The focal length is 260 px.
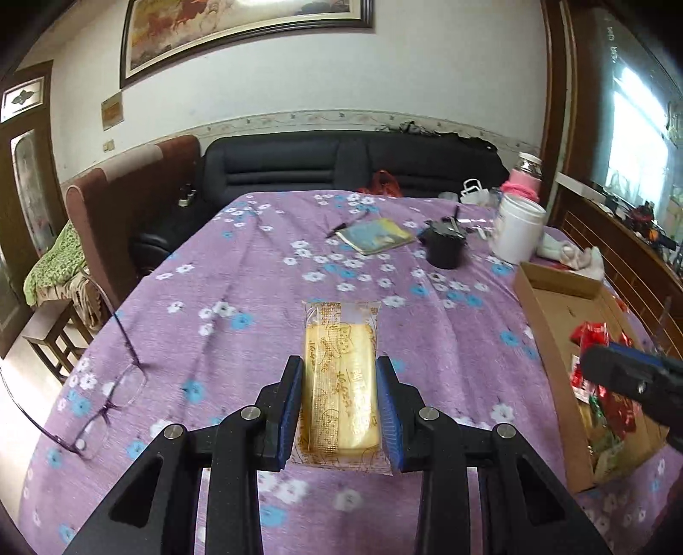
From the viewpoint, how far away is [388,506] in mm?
135

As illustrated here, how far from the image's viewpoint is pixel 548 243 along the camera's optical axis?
386mm

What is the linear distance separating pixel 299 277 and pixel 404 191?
3.811 feet

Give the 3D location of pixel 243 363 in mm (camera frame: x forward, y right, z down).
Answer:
(229, -88, 65)

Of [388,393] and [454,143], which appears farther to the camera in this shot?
[454,143]

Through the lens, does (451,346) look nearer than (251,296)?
Yes

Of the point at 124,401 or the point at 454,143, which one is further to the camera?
the point at 454,143

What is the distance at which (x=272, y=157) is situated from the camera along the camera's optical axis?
4.141ft

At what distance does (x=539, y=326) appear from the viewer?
0.236 meters

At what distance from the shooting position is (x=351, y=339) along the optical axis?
0.413 feet

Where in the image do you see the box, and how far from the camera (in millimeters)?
[551,342], 206 millimeters

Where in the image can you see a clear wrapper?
(340, 380)

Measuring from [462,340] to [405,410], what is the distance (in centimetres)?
20.2

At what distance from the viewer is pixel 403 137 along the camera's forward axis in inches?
48.39

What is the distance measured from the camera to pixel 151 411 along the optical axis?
175 mm

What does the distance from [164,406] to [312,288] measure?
215 millimetres

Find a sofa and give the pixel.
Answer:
(342,162)

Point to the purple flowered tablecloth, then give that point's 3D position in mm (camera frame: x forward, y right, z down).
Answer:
[256, 299], at (298, -95, 6)

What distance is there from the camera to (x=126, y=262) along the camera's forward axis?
3.194 ft

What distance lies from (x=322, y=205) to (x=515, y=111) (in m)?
1.670

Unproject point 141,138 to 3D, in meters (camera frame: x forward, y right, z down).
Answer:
(1.326, -1.524, -1.209)
